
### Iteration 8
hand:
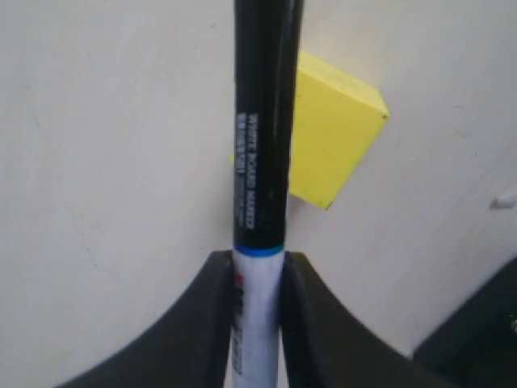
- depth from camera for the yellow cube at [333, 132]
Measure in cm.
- about 19.7 cm
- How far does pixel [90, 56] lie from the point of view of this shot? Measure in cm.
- about 27.2 cm

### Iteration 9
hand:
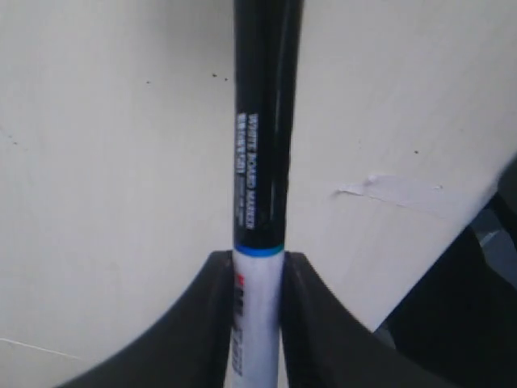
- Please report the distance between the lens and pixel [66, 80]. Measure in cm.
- about 21.0 cm

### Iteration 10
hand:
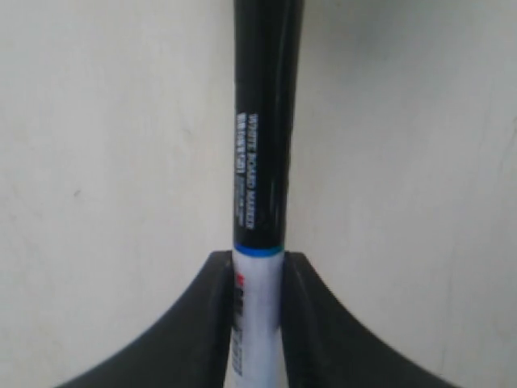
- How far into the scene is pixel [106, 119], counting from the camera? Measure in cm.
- about 14.5 cm
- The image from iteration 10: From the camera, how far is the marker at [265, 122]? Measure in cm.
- about 9.0 cm
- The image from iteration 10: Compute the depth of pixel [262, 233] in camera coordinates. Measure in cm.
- about 10.0 cm
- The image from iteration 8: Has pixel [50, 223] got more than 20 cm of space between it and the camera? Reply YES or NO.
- YES
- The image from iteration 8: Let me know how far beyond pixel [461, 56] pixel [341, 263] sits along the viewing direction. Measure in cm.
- about 6.7 cm
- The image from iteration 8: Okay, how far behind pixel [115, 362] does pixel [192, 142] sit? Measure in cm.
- about 21.8 cm
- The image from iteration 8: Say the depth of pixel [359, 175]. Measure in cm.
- about 26.6 cm
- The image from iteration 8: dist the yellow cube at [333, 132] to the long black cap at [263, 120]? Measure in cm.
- about 11.3 cm
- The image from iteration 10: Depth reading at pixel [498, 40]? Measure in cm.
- about 12.4 cm
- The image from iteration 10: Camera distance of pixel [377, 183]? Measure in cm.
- about 14.3 cm
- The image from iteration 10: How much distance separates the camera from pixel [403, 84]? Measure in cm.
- about 13.1 cm
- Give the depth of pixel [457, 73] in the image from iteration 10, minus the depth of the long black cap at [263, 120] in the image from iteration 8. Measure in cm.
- 3.8 cm
